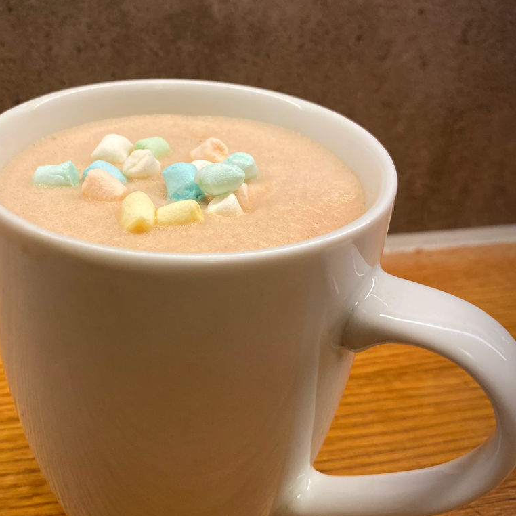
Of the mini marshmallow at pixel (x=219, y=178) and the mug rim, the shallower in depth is the mug rim.
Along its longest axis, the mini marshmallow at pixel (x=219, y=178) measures 0.4 in.
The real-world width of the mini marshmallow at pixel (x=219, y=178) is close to 0.3 in.
